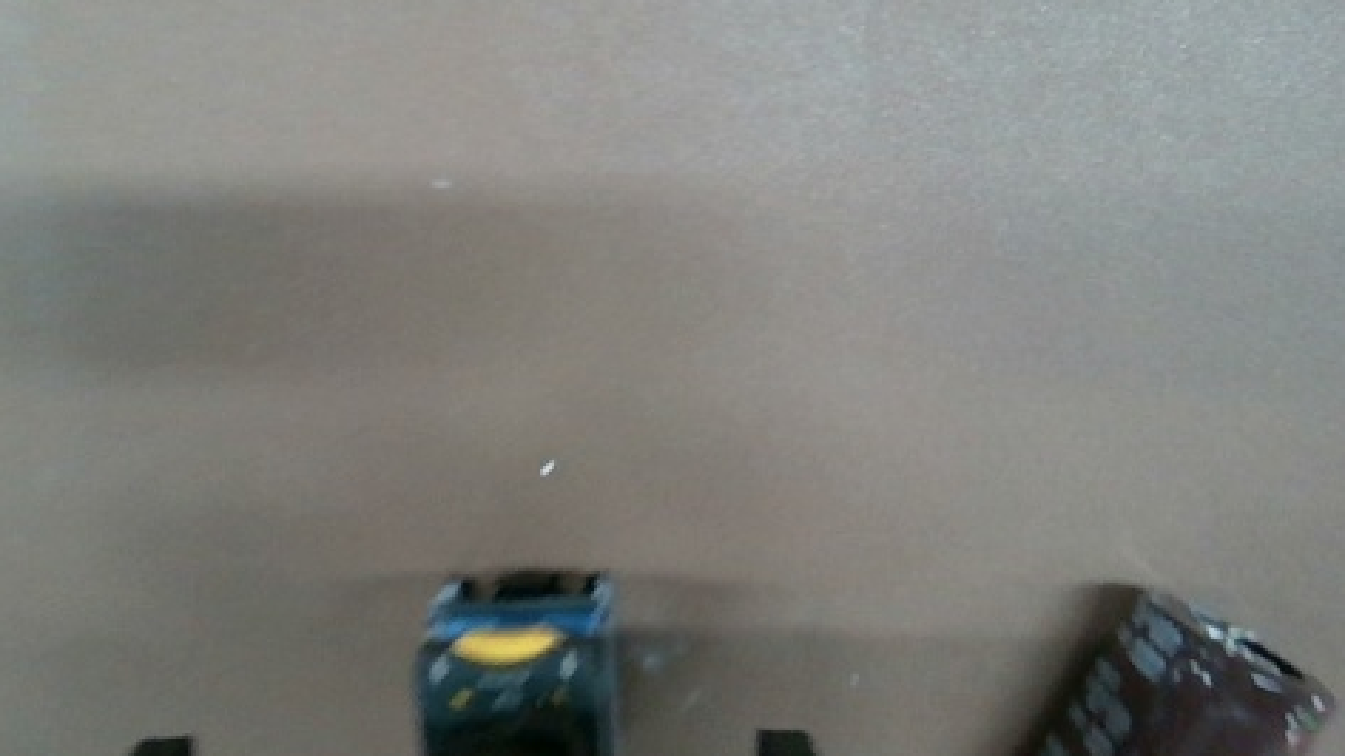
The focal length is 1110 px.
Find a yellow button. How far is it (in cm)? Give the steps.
Location: (487, 643)
Edges: (450, 650), (561, 644)
Apparent size = √((561 - 450)² + (650 - 644)²) = 111 px
Physical size ≈ 1.6 cm
Distance from the camera = focal length · physical size / apparent size = 1110 · 1.6 / 111 = 16.0 cm
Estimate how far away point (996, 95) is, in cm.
17.5
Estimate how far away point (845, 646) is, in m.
0.19
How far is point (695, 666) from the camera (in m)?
0.20
